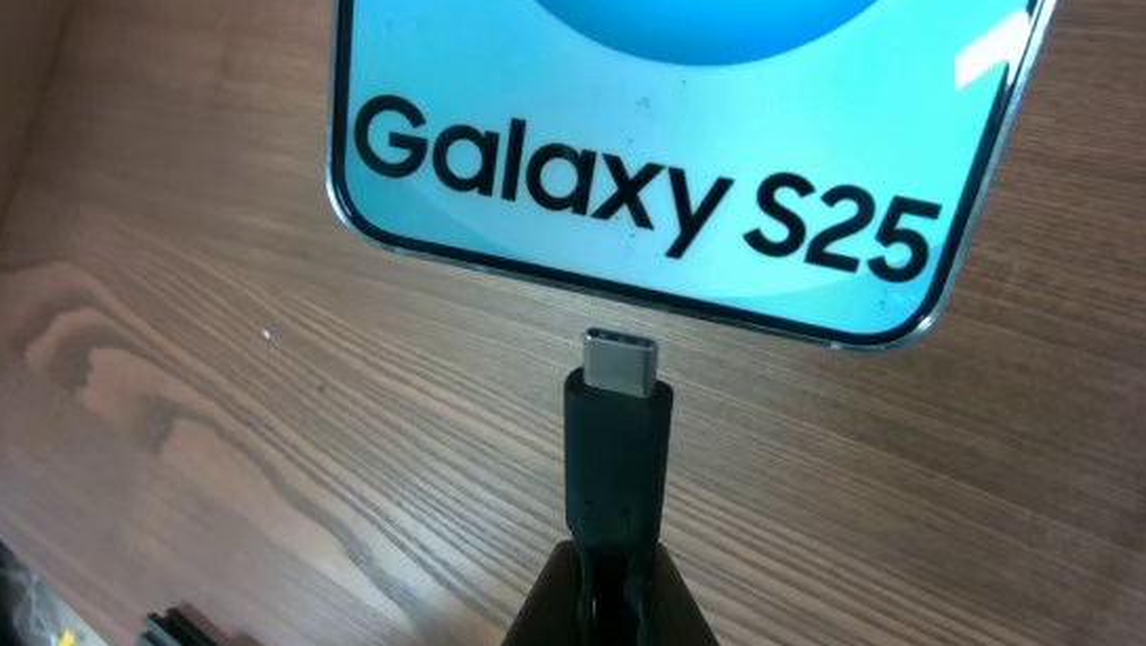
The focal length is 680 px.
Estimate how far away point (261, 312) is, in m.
0.467
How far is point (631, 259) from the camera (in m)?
0.068
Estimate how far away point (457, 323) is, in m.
0.394
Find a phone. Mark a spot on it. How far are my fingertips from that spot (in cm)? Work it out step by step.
Where the fingertips would meet: at (609, 573), depth ≈ 9.5 cm
Phone: at (676, 127), depth ≈ 6.4 cm
Forward = object depth - fingertip depth = 6.4 - 9.5 = -3.1 cm
Right of the fingertips ≈ 0.6 cm
Down from the fingertips ≈ -5.3 cm
Distance = √(forward² + right² + down²) = √((-3.1)² + 0.6² + (-5.3)²) = 6.2 cm
